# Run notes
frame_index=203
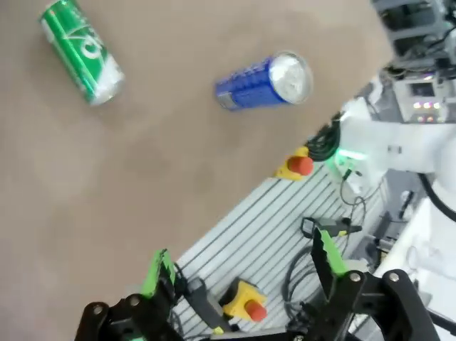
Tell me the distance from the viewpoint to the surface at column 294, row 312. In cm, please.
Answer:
The z-distance from the camera to the surface at column 294, row 312 is 68.5cm.
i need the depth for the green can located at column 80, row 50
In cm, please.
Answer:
From the viewpoint of this photo, the green can located at column 80, row 50 is 21.7cm away.
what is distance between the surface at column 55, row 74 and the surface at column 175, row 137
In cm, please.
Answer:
From the surface at column 55, row 74 to the surface at column 175, row 137 it is 18.1cm.
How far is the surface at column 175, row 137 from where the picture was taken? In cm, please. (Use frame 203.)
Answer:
In camera coordinates, the surface at column 175, row 137 has a depth of 33.2cm.
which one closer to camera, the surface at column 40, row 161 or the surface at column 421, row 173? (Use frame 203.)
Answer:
The nearer to the camera, of the surface at column 40, row 161 and the surface at column 421, row 173, is the surface at column 40, row 161.
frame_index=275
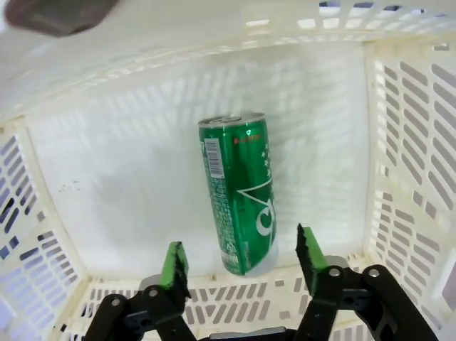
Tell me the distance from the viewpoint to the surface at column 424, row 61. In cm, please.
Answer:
The surface at column 424, row 61 has a depth from the camera of 11.7cm.
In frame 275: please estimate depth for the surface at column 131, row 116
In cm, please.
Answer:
The range from the camera to the surface at column 131, row 116 is 22.2cm.
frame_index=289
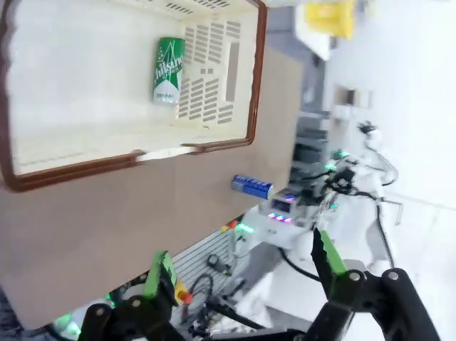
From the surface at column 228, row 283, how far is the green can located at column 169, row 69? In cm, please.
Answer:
In the real scene, the surface at column 228, row 283 and the green can located at column 169, row 69 are separated by 111.5cm, point to point.
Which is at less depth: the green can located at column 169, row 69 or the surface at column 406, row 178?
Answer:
In this photo, of the green can located at column 169, row 69 and the surface at column 406, row 178, the one closer to the camera is the green can located at column 169, row 69.
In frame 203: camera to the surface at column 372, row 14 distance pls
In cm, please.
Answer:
In camera coordinates, the surface at column 372, row 14 has a depth of 50.5cm.
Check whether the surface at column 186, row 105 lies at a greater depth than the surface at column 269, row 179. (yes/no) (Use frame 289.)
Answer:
No
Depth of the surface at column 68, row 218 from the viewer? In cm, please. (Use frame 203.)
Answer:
The depth of the surface at column 68, row 218 is 28.1cm.
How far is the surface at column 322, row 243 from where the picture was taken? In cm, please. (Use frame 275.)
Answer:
The estimated depth of the surface at column 322, row 243 from the camera is 26.6cm.
